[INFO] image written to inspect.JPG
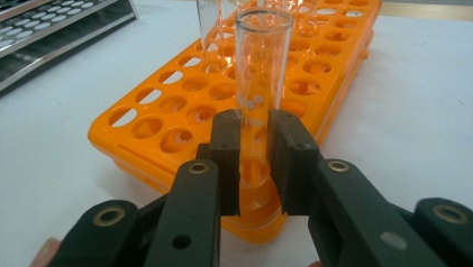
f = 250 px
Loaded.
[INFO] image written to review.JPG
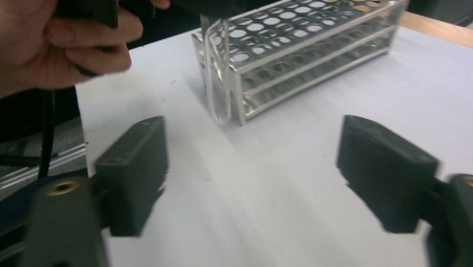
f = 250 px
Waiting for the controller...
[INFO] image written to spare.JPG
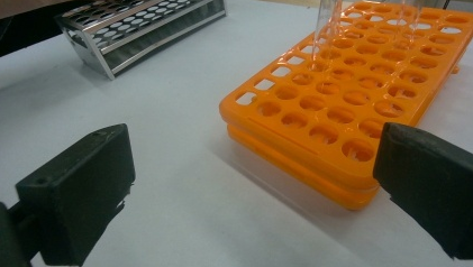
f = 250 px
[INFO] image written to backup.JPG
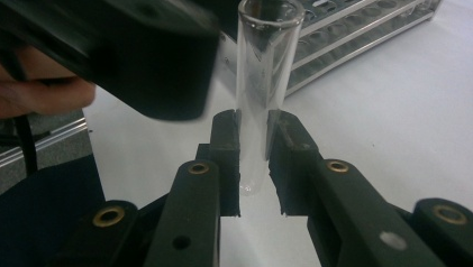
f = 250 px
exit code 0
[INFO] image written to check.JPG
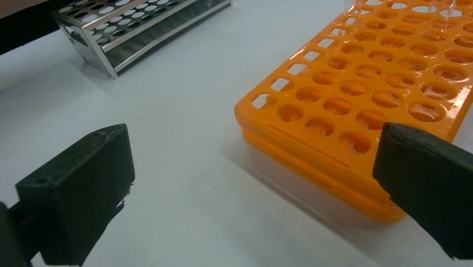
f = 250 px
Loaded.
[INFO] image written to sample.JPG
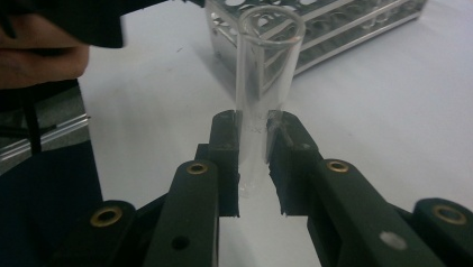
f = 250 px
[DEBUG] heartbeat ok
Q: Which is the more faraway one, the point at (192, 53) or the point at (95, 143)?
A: The point at (192, 53) sits farther back.
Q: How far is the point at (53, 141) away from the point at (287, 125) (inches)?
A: Roughly 52.3 in.
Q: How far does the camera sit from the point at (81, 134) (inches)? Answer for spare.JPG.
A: I'd estimate 10.6 in.
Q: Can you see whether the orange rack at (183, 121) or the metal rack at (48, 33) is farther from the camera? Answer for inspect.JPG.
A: The metal rack lies farther out.
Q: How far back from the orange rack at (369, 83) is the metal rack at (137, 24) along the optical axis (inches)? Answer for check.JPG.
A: That's about 6.2 in.
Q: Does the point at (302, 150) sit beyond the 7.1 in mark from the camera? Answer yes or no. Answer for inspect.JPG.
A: No
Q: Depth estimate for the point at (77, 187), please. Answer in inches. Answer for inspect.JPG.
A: Roughly 7.0 in from the viewpoint.
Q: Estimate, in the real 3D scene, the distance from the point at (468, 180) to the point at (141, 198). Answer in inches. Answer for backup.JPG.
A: ~9.7 in
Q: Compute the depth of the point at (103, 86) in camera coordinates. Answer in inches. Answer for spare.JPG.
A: The point at (103, 86) sits about 13.1 in away.
